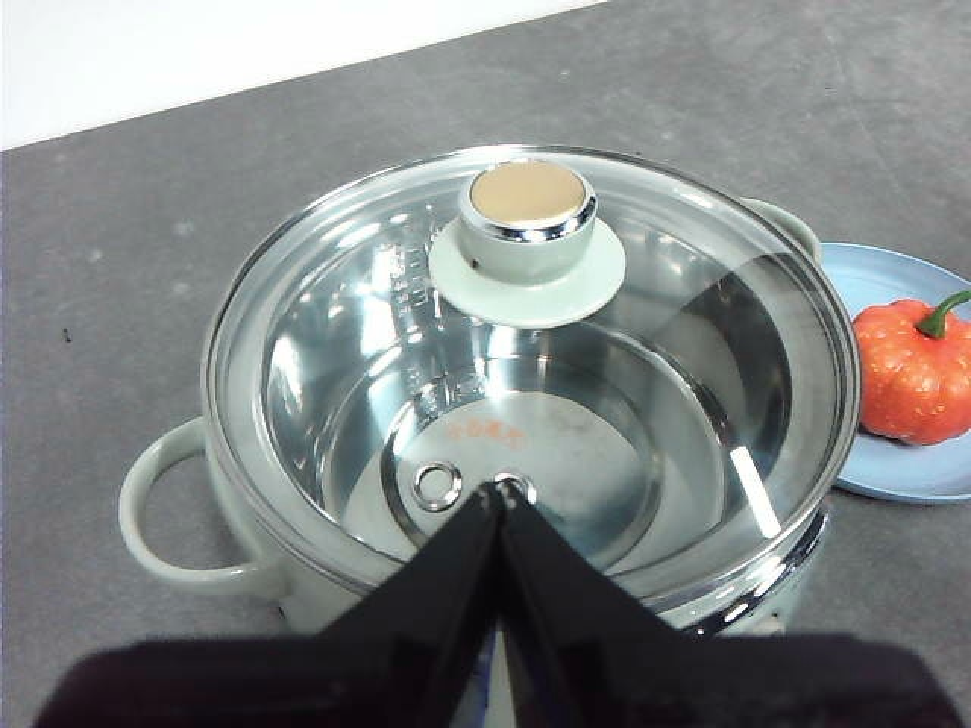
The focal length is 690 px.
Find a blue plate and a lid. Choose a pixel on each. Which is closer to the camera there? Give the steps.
Blue plate: pixel (885, 469), depth ≈ 37.7 cm
Lid: pixel (675, 425), depth ≈ 34.1 cm
Comparison: 34.1 < 37.7
Answer: lid
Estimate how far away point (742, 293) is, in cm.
28.9
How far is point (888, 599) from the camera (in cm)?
33.5
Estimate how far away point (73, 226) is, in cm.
55.3
